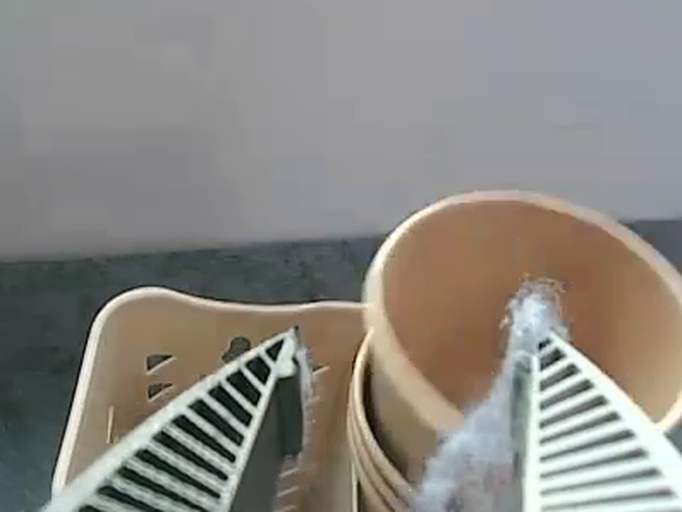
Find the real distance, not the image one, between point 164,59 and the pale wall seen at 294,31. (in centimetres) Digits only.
6.2

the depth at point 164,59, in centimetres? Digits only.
35.6

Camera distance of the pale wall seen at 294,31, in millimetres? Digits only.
360

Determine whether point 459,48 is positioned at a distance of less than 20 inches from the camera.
Yes

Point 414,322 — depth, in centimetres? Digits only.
22.0

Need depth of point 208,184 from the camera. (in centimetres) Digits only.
41.7

